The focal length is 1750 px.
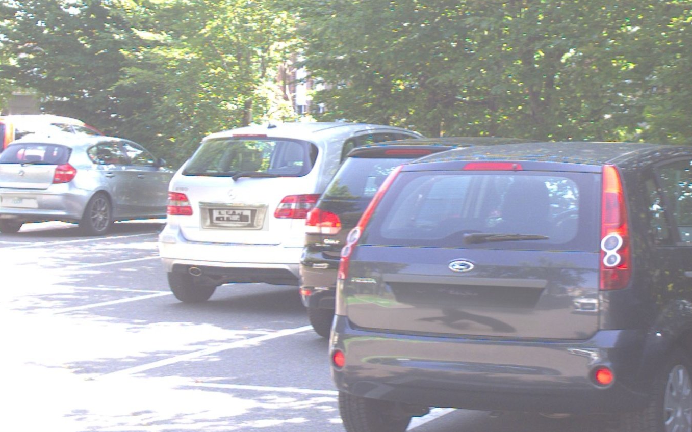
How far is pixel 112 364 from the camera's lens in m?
11.7

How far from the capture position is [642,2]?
47.5 feet

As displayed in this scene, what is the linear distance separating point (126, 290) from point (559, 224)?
9723mm

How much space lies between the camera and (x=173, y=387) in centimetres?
1070

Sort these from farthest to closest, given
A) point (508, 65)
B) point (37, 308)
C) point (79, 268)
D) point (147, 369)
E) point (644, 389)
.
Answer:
point (79, 268), point (508, 65), point (37, 308), point (147, 369), point (644, 389)

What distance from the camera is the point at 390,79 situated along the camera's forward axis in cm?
2079

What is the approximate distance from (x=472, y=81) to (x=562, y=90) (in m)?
1.83

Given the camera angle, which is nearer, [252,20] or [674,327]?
[674,327]

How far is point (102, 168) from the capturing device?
981 inches

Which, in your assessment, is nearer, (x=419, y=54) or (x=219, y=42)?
(x=419, y=54)

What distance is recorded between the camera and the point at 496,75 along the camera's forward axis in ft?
55.5

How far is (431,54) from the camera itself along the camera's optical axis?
18256 mm

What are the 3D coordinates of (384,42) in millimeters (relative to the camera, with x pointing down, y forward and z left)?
(-1809, 18305, -403)

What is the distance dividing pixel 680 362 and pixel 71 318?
7.94 metres

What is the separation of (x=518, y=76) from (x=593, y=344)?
9.59m

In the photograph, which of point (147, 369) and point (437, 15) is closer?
point (147, 369)

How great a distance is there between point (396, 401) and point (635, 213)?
4.51 feet

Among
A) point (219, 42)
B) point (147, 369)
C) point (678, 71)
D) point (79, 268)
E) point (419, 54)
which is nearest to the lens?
point (147, 369)

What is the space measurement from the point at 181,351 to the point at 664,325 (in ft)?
17.6

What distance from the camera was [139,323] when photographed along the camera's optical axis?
1410cm

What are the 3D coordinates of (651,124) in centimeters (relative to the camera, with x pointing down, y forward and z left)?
(-72, 1389, -243)

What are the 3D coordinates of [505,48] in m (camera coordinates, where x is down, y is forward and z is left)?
(-1.66, 17.45, -1.59)

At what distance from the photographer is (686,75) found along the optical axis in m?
13.1
